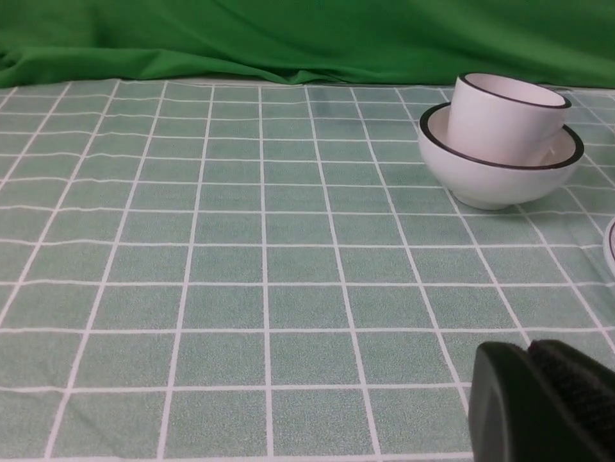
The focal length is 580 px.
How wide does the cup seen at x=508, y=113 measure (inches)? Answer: 2.8 inches.
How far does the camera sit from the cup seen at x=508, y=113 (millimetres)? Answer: 373 millimetres.
